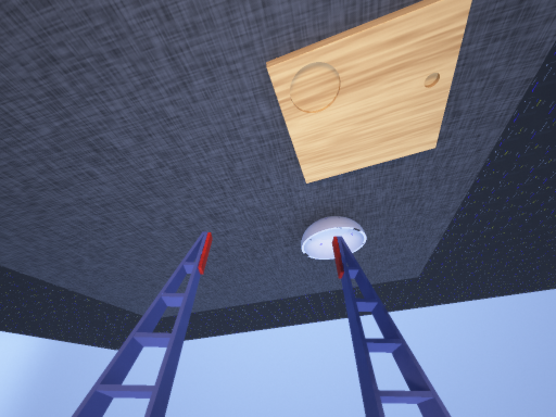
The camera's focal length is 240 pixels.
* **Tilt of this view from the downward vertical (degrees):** 52
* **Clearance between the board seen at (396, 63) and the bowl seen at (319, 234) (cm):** 7.5
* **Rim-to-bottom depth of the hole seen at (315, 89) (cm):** 0.3
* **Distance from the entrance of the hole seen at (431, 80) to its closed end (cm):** 0.4
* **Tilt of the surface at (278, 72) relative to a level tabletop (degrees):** 0
